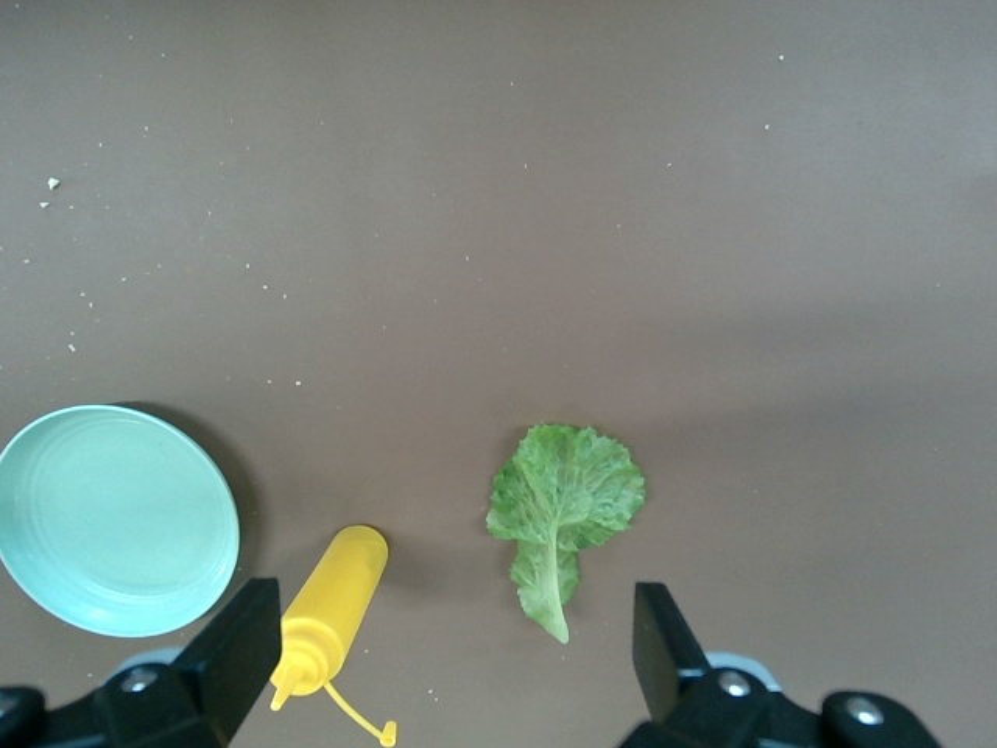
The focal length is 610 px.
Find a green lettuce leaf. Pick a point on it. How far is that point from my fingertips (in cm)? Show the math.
Where the fingertips would meet: at (463, 596), depth ≈ 16.4 cm
Green lettuce leaf: at (569, 490), depth ≈ 46.4 cm
Forward = object depth − fingertip depth = 46.4 − 16.4 = 30.0 cm
Right of the fingertips ≈ 6.2 cm
Down from the fingertips ≈ 2.7 cm
Straight-line distance = √(forward² + right² + down²) = √(30.0² + 6.2² + 2.7²) = 30.8 cm
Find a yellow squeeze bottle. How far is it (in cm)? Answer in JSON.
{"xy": [320, 624], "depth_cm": 35.9}
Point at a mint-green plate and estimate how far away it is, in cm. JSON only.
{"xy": [119, 521], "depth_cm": 49.2}
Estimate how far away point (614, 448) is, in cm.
46.4
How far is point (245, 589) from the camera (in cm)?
14.0
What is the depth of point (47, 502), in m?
0.489
